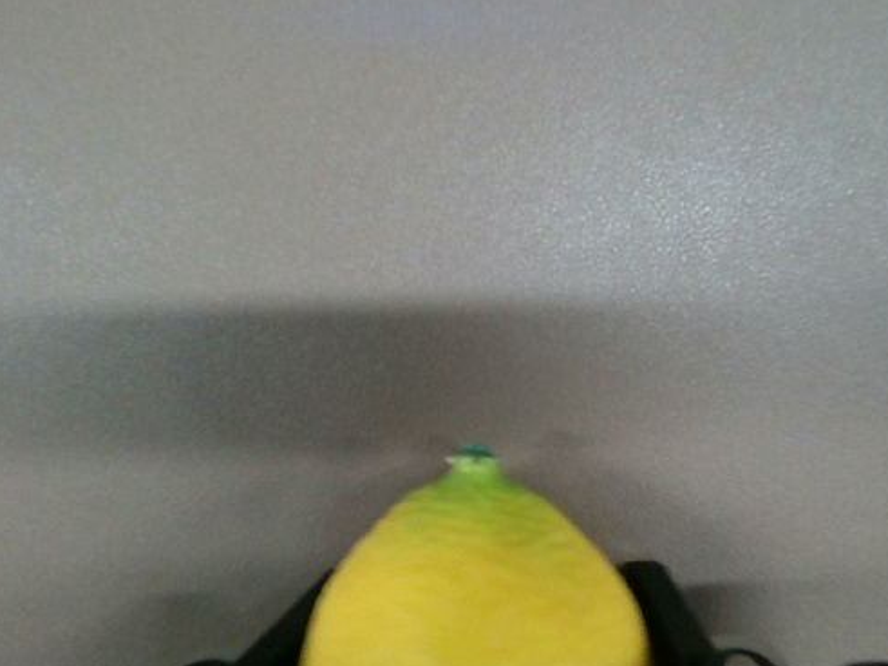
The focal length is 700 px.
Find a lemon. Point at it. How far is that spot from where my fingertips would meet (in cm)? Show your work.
Where the fingertips would meet: pixel (497, 587), depth ~ 16.4 cm
Lemon: pixel (476, 636), depth ~ 10.2 cm
Ahead = object depth - fingertip depth = 10.2 - 16.4 = -6.2 cm
Right of the fingertips ~ 0.1 cm
Down from the fingertips ~ -1.5 cm
Total distance = sqrt(ahead**2 + right**2 + down**2) = sqrt((-6.2)**2 + 0.1**2 + (-1.5)**2) = 6.4 cm
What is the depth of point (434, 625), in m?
0.103
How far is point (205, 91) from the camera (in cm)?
14.3
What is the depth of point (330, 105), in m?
0.143
